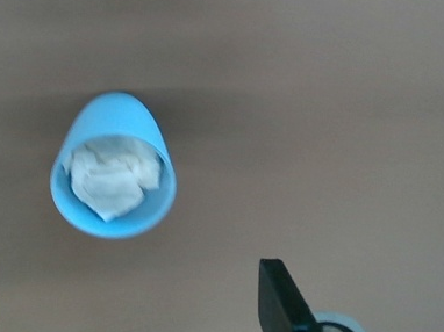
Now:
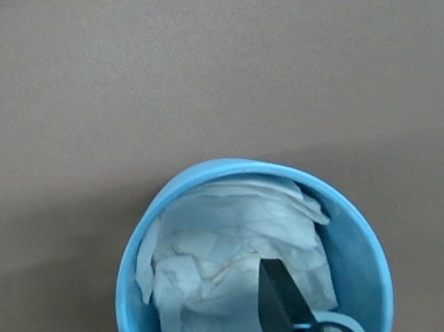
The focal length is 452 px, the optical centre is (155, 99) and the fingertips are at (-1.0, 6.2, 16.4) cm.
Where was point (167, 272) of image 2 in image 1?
[80, 159]
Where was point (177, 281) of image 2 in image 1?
[84, 164]
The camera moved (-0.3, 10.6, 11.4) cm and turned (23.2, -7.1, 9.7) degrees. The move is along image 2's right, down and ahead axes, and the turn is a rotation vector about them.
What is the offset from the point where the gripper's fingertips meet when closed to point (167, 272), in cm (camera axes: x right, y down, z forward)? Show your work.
In image 1: (80, 159)
Lens distortion: small
Corrected for the turn = (80, 159) rotated by (-23.2, 7.1, -9.7) degrees = (160, 375)
Disparity in y = 375 - 272 = 103 px
Pixels from centre = 375 - 99 = 276 px
Depth = (focal length * move down - pixels from centre * move ahead) / disparity = (452 * 10.6 - 276 * 11.4) / 103 = (4791.2 - 3146.4) / 103 = 1644.8 / 103 = 16.0 cm
Right of the camera = (x - centre x) * depth / focal length = (167 - 155) * 16.0 / 452 = 0.4 cm
Down from the camera = (y - centre y) * depth / focal length = (272 - 99) * 16.0 / 452 = 6.1 cm
Offset = (right, down, depth) - fingertips = (0.4, 6.1, 16.0) - (-1.0, 6.2, 16.4) = (1.4, -0.1, -0.4) cm
Between the fingers? yes
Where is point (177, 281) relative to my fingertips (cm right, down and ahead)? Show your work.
In image 1: (84, 164)
Lens distortion: small
Corrected for the turn = (84, 164) rotated by (-23.2, 7.1, -9.7) degrees = (165, 381)
Disparity in y = 381 - 281 = 100 px
Pixels from centre = 381 - 99 = 282 px
Depth = (focal length * move down - pixels from centre * move ahead) / disparity = (452 * 10.6 - 282 * 11.4) / 100 = (4791.2 - 3214.8) / 100 = 1576.4 / 100 = 15.8 cm
Right of the camera = (x - centre x) * depth / focal length = (177 - 155) * 15.8 / 452 = 0.8 cm
Down from the camera = (y - centre y) * depth / focal length = (281 - 99) * 15.8 / 452 = 6.4 cm
Offset = (right, down, depth) - fingertips = (0.8, 6.4, 15.8) - (-1.0, 6.2, 16.4) = (1.8, 0.2, -0.6) cm
Between the fingers? yes
